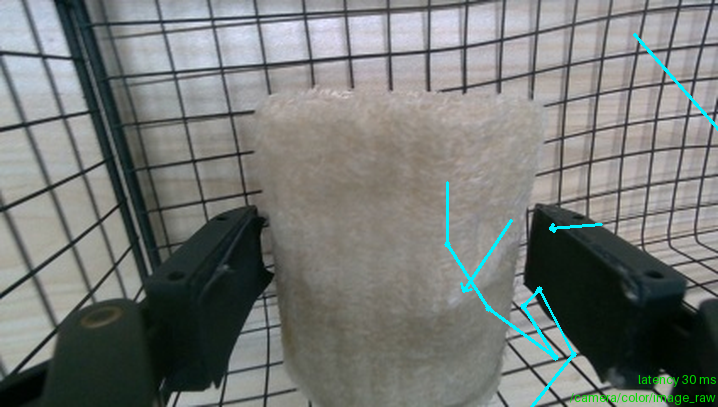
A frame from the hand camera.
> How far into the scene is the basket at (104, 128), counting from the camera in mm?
106 mm
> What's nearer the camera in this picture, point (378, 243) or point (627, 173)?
point (378, 243)
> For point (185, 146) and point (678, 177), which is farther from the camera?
point (678, 177)
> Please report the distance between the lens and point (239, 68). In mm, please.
110 mm
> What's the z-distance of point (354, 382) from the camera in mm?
79 mm
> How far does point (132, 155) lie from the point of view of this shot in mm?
112 mm
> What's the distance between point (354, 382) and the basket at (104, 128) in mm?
99 mm
